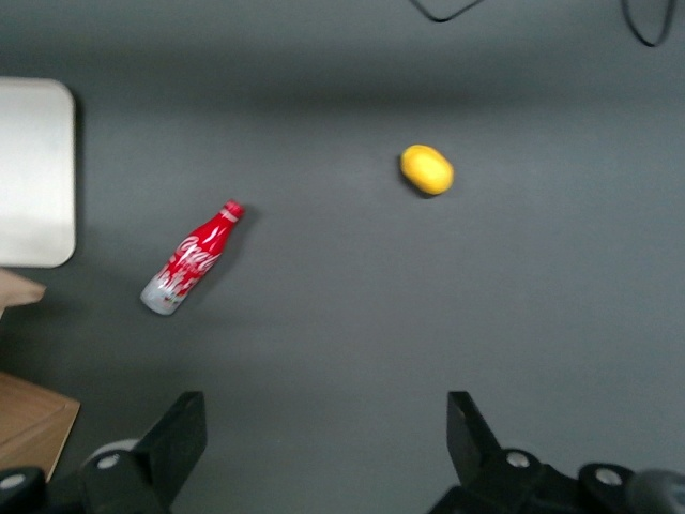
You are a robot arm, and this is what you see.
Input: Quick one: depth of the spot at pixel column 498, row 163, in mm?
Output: 638 mm
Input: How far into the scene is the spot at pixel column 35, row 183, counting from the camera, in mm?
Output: 609 mm
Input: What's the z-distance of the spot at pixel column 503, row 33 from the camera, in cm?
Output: 62.5 cm
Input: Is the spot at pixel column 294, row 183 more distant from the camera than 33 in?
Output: no
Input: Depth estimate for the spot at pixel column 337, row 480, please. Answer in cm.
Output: 66.2 cm
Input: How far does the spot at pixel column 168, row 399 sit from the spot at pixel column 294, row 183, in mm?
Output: 391 mm
